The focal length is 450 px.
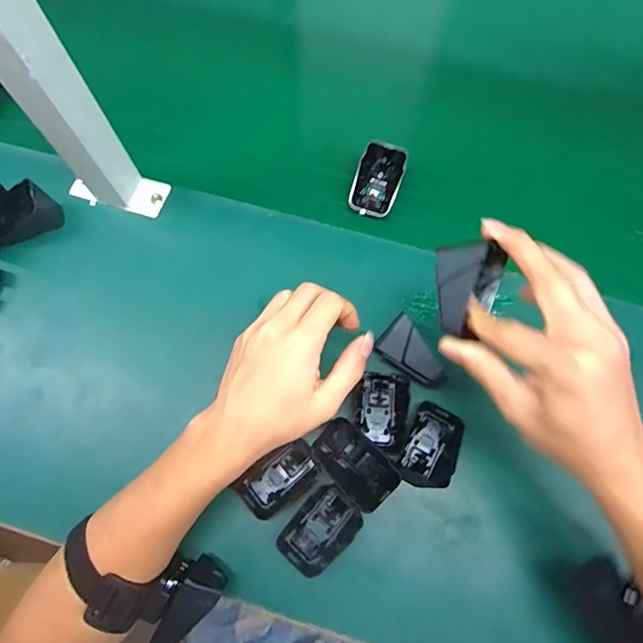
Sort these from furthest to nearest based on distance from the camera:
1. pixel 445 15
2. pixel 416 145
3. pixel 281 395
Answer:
pixel 416 145, pixel 445 15, pixel 281 395

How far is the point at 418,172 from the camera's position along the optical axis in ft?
2.904

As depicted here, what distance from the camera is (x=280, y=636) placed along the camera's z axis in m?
0.460

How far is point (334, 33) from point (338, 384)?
2.327 feet

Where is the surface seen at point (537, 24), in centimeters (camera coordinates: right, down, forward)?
(34.0, -46.7, 71.5)

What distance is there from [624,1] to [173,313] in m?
0.776

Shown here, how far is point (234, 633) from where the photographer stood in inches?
18.48

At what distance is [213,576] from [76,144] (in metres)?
0.383

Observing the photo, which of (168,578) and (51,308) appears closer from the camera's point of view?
(168,578)

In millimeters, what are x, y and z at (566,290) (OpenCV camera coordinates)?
(139, -17, 258)

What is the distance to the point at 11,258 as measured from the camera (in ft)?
1.520

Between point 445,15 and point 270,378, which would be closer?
point 270,378

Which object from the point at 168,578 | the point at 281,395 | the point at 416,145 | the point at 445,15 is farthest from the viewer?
the point at 416,145

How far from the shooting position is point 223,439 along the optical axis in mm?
299

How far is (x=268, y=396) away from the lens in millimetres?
302

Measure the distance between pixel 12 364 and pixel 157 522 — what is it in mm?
236

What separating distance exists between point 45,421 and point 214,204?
0.865ft

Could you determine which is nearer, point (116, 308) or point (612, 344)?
point (612, 344)

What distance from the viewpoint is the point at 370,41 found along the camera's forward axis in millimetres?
781

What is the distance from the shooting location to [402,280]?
1.451 feet

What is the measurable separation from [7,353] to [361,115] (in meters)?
0.691

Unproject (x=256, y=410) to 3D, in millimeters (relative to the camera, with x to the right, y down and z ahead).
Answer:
(-43, 59, 301)

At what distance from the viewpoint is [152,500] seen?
0.302 m
